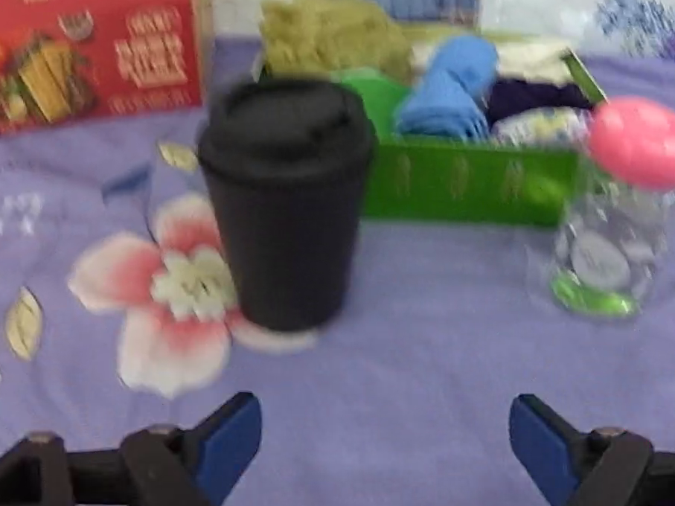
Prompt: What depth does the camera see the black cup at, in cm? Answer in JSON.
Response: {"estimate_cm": 22.5}

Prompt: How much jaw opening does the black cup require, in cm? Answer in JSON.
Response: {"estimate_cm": 7.4}

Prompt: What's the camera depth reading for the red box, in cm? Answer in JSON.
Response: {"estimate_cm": 41.3}

